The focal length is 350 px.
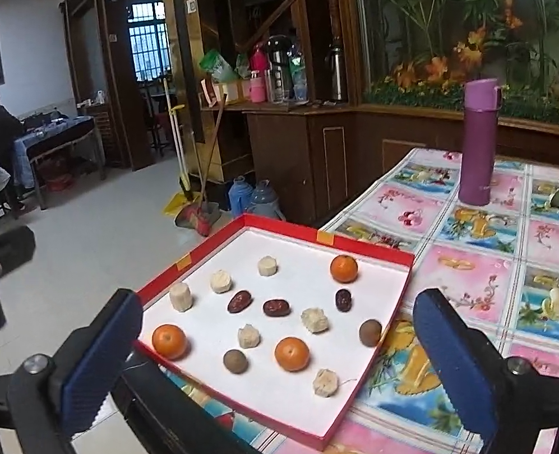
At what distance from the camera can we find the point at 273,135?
69.79 inches

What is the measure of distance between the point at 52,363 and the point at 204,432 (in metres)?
0.232

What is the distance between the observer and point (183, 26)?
196.6 centimetres

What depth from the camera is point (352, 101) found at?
1580 mm

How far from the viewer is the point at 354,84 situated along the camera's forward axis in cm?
153.1

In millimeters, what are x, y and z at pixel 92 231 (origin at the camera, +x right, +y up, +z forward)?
(-1444, -56, 2402)

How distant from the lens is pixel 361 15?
1381 millimetres

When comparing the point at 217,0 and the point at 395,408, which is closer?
the point at 395,408

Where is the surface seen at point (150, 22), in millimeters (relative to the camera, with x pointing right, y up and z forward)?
(-2200, 3421, 4806)

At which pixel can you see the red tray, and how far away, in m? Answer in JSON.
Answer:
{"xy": [336, 352], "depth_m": 0.319}

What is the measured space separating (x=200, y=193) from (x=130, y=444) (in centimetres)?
180.9

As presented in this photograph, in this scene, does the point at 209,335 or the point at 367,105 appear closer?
the point at 209,335

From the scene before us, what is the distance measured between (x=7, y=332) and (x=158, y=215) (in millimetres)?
1426

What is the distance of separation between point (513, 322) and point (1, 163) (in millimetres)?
3828

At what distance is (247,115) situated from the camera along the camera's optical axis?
6.020 ft

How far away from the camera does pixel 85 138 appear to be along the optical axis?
11.543 feet

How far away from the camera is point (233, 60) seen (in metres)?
2.116

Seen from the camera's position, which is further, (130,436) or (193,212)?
(193,212)
